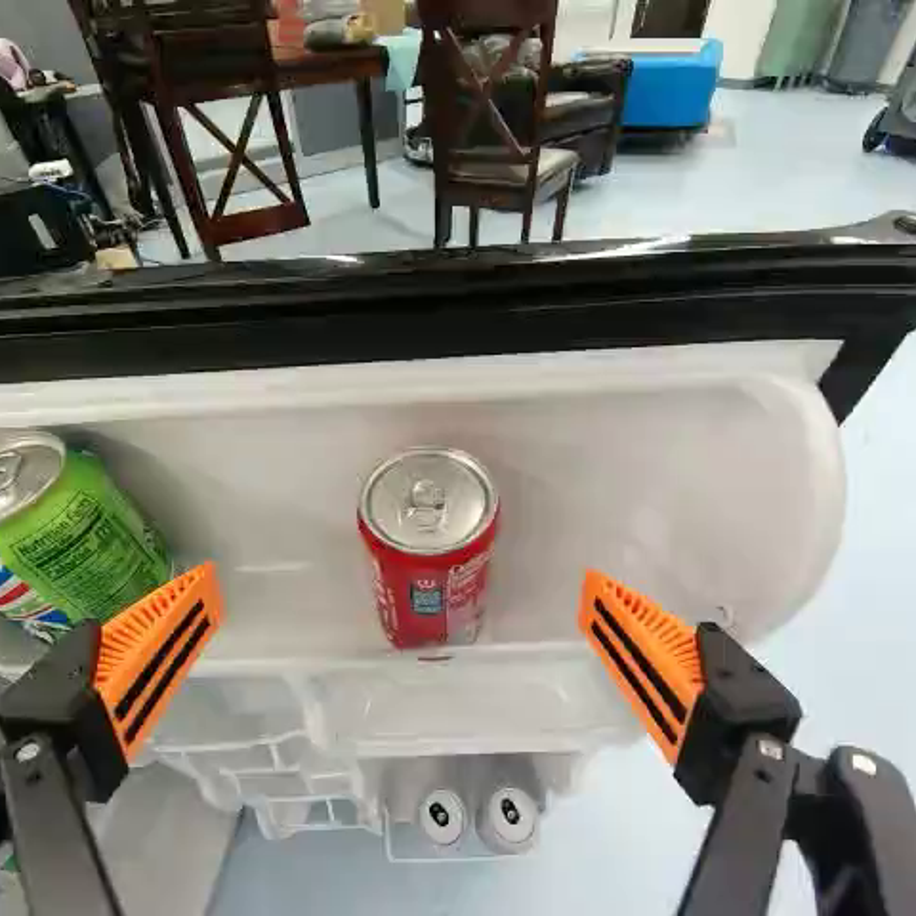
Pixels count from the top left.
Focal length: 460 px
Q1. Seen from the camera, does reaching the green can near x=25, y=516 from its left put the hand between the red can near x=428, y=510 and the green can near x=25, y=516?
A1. No.

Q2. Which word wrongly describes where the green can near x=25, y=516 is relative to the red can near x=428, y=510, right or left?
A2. Right.

